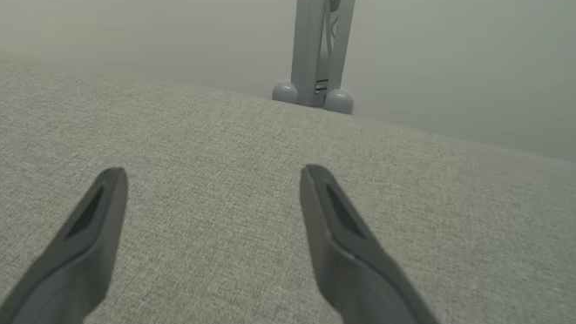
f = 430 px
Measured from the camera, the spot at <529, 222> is 24 cm away.
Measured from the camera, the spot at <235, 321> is 17 cm away.
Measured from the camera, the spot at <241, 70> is 64 cm away.
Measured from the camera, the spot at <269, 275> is 19 cm away.
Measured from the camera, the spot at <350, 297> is 8 cm away.
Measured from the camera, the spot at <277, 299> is 18 cm away.
